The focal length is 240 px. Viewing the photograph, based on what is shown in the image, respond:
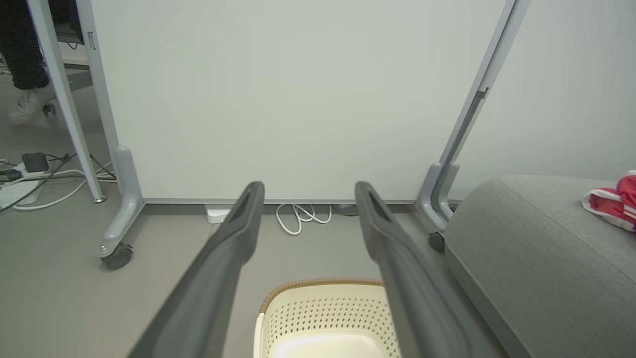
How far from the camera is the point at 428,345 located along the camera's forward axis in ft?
0.159

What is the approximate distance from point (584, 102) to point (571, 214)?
0.673m

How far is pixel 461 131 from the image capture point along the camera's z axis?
78.4 cm

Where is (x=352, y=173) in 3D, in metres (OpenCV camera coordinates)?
(0.114, 0.008, 0.784)

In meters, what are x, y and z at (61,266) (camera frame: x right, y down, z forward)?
(-0.615, 0.231, 0.552)

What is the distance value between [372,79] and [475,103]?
0.360 metres

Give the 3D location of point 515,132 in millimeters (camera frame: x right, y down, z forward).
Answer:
(687, -134, 822)

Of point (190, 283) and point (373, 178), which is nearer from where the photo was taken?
point (190, 283)

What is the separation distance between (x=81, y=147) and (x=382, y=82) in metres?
0.878

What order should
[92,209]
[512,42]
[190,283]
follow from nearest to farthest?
[190,283] < [512,42] < [92,209]

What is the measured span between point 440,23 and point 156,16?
0.653 meters

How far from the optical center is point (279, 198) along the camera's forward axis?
783 mm

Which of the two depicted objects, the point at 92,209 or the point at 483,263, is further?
the point at 92,209

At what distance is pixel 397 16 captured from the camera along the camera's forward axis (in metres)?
0.571

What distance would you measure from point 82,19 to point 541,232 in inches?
39.04

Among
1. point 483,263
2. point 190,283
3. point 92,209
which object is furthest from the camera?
point 92,209

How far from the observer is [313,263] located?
2.240 feet

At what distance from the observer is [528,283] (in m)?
0.437

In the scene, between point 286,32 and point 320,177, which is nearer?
point 286,32

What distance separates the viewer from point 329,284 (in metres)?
0.465

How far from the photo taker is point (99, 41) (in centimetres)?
48.9

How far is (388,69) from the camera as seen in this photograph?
2.078ft

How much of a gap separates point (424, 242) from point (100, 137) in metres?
1.422
